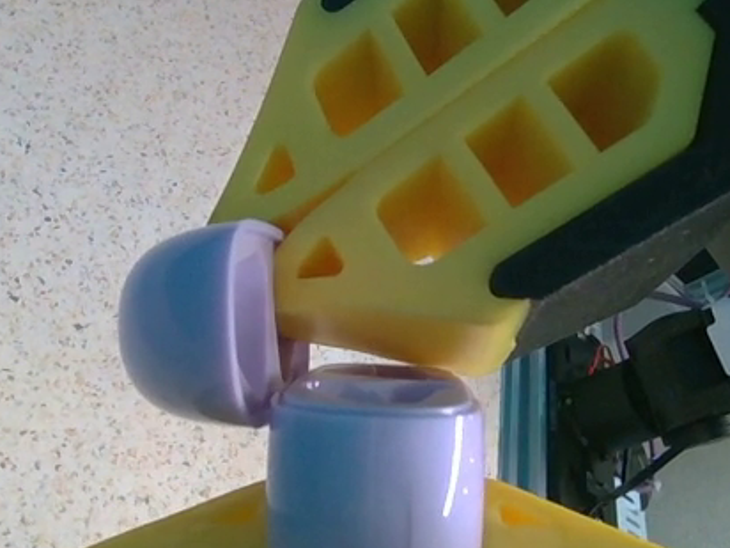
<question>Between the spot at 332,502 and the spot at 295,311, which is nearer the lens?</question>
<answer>The spot at 332,502</answer>
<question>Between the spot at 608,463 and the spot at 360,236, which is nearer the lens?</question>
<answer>The spot at 360,236</answer>
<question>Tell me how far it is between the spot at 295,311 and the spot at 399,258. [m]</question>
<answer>Approximately 0.014m</answer>
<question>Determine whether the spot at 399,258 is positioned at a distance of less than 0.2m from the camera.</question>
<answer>Yes</answer>
